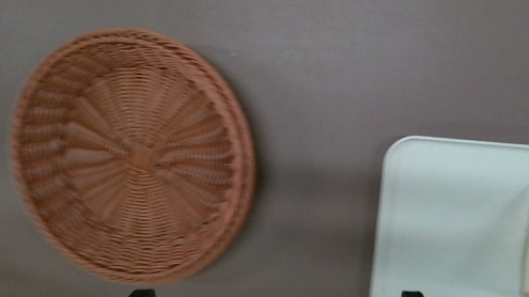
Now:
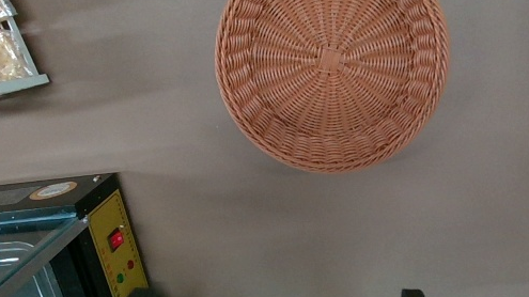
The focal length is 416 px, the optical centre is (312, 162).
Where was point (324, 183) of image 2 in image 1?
[124, 286]
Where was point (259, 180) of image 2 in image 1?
[56, 264]
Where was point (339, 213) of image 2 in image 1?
out of view
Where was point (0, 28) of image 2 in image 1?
out of view
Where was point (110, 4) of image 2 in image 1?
out of view
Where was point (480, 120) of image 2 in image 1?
[302, 262]
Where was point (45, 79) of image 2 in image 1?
out of view
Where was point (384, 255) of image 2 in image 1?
out of view
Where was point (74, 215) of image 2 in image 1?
out of view
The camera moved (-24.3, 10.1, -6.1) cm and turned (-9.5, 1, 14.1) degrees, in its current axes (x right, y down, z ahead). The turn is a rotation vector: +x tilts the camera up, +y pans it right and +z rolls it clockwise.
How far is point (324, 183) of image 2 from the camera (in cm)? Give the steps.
Match in image 1: (124, 286)
Lens distortion: small
Without the rotation = (124, 286) rotated by (9.5, -1, -14.1) degrees = (150, 256)
Parallax in x = 150 - 324 = -174 px
Pixels from centre = 150 - 312 = -162 px
Depth = (focal length × move right - pixels from centre × move ahead) / parallax = (416 × (-24.3) - (-162) × (-6.1)) / (-174) = (-10108.8 - 988.2) / (-174) = -11097 / (-174) = 63.8 cm
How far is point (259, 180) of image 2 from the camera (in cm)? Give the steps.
Match in image 1: (56, 264)
Lens distortion: small
Without the rotation = (56, 264) rotated by (9.5, -1, -14.1) degrees = (79, 252)
Parallax in x = 79 - 259 = -180 px
Pixels from centre = 79 - 312 = -233 px
Depth = (focal length × move right - pixels from centre × move ahead) / parallax = (416 × (-24.3) - (-233) × (-6.1)) / (-180) = (-10108.8 - 1421.3) / (-180) = -11530.1 / (-180) = 64.1 cm
